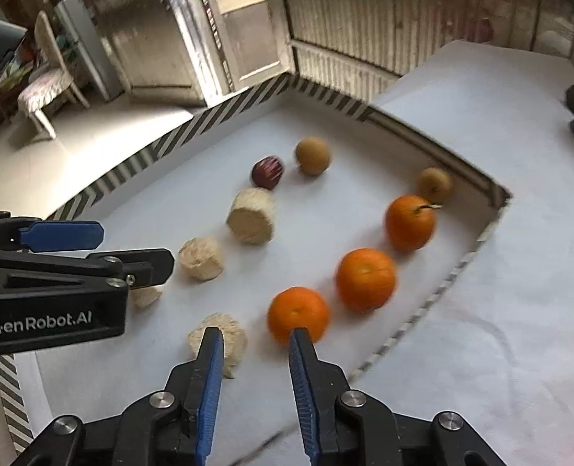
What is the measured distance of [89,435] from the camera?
5.7cm

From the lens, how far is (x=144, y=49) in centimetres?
166.6

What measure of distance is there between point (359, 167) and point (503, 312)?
0.475 ft

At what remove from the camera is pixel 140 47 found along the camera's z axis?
1.658 meters

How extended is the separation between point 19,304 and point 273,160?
19.3cm

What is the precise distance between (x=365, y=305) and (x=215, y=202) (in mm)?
135

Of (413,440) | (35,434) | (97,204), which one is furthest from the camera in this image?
(97,204)

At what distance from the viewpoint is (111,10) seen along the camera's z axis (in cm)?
145.6

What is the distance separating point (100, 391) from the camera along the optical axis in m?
0.157

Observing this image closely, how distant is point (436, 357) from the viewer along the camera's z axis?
0.153 m

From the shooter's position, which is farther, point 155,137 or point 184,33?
point 155,137

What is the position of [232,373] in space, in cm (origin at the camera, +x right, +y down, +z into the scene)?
(-2.8, 7.5, 15.8)

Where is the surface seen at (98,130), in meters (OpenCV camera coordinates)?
(-1.327, -0.771, 1.953)

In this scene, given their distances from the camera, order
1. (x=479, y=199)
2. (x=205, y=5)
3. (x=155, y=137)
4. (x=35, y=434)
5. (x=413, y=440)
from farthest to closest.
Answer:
(x=155, y=137)
(x=205, y=5)
(x=479, y=199)
(x=35, y=434)
(x=413, y=440)

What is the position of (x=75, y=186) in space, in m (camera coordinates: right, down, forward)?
(-1.238, -0.302, 1.597)

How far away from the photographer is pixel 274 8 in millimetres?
884

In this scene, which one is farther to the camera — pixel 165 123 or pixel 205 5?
pixel 165 123

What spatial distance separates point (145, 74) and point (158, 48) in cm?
32.7

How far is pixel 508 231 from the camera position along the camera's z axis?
0.193m

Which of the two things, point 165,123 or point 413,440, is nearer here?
point 413,440

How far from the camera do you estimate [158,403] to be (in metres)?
0.069

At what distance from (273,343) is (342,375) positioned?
8.4cm

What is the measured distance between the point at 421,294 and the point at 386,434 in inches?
4.90
